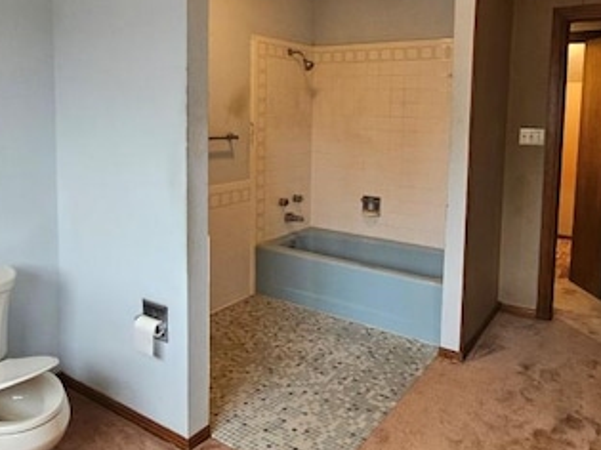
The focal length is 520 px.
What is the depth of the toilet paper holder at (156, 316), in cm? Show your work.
Edges: (156, 302), (155, 340)
Real span: about 15.8 cm
Span in the image = sqrt((156 - 155)^2 + (340 - 302)^2) = 38 px
Depth = focal length * real span / span in the image = 520 * 15.8 / 38 = 216.2 cm
